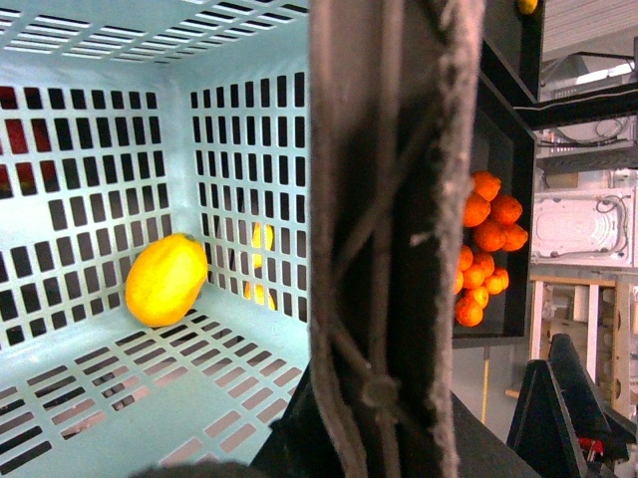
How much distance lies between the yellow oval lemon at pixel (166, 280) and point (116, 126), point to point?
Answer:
4.7 inches.
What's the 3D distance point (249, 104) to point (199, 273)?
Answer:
5.5 inches.
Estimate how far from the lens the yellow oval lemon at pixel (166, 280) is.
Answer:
12.0 inches.
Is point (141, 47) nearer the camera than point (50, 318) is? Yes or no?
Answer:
Yes.
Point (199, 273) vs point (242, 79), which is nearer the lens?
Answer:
Point (242, 79).
